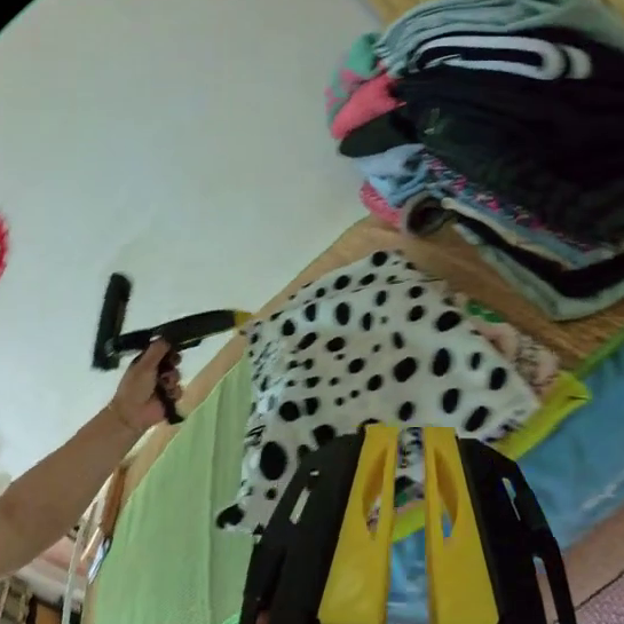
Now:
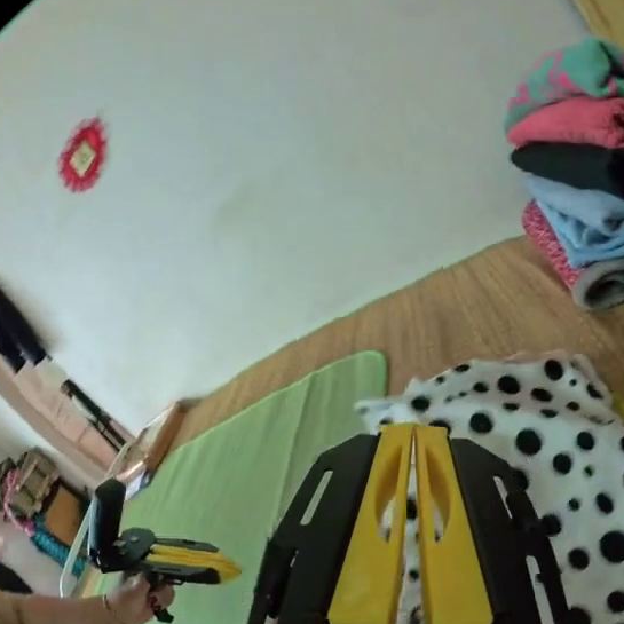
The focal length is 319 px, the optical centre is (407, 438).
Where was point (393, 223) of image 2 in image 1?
[263, 237]
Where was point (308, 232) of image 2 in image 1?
[196, 264]
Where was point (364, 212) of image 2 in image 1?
[237, 234]
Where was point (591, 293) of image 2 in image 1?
[413, 223]
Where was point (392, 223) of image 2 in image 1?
[262, 237]
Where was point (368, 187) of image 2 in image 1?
[235, 213]
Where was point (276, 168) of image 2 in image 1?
[160, 218]
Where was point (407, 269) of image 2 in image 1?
[284, 272]
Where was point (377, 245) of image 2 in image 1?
[254, 259]
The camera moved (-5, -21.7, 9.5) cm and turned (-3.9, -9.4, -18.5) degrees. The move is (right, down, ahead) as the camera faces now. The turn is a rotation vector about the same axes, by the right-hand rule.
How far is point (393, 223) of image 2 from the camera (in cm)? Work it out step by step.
Same point in image 1: (263, 237)
Lens distortion: too large to triangulate
Depth ≈ 76.2 cm
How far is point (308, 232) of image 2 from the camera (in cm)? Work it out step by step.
Same point in image 1: (196, 264)
Lens distortion: too large to triangulate
Depth ≈ 77.1 cm
